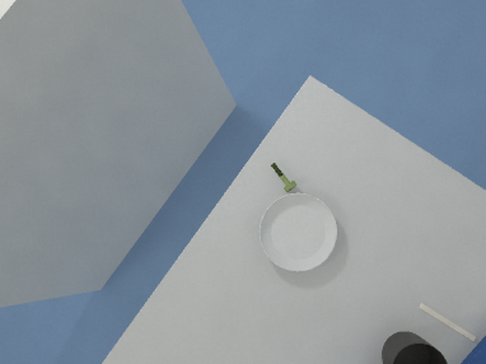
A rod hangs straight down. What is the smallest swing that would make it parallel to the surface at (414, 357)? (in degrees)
about 90°
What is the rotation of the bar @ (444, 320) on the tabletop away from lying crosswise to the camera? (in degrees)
about 33°
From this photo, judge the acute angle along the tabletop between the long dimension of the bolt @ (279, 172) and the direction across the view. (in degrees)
about 53°
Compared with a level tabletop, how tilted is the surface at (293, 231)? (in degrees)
about 0°
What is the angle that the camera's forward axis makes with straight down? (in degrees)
about 12°
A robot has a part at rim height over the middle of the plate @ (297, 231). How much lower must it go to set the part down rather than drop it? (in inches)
about 0.5 inches
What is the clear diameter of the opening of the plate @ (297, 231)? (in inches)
about 5.4 inches
